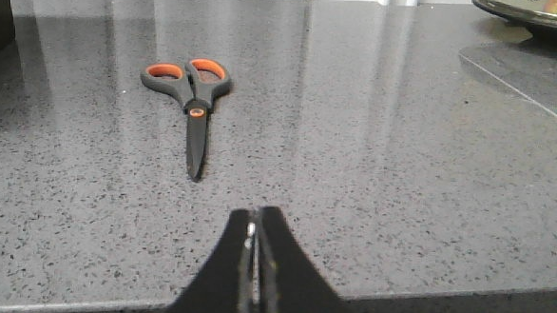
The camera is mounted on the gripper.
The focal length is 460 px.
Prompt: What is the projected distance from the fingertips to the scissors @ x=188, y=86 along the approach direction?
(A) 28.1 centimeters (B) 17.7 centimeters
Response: A

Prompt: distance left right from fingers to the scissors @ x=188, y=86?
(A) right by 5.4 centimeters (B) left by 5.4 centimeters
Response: B

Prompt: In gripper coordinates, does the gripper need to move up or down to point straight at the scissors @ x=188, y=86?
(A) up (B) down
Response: B

